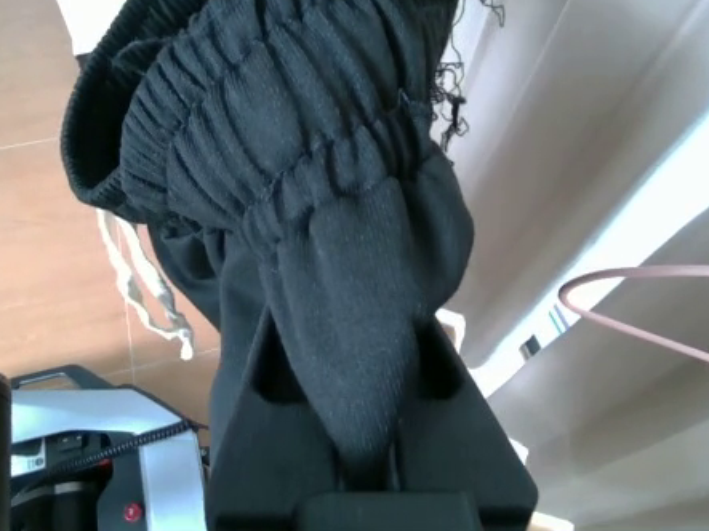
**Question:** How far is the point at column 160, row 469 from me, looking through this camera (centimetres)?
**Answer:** 89.4 cm

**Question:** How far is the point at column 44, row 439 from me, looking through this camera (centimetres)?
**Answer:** 87.4 cm

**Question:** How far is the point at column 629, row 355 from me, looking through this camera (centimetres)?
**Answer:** 80.7 cm

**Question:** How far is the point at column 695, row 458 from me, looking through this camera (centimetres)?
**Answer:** 74.5 cm

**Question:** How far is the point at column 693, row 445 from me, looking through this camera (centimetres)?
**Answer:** 74.3 cm

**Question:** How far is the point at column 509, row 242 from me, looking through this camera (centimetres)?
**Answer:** 96.5 cm

